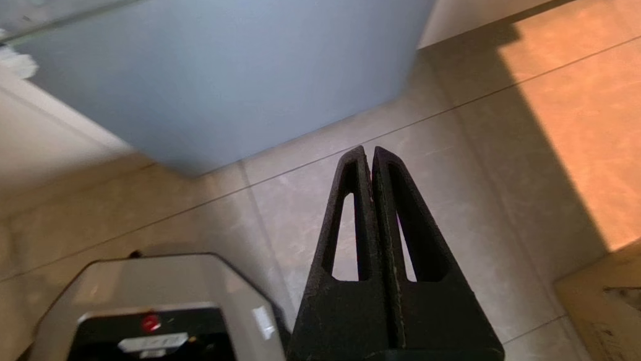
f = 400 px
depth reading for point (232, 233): 41.4 inches
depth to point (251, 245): 41.0 inches
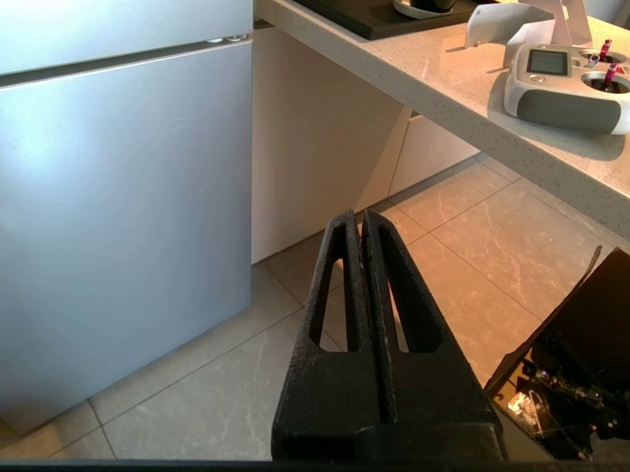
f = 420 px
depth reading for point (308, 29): 26.4 inches
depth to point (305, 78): 37.6 inches
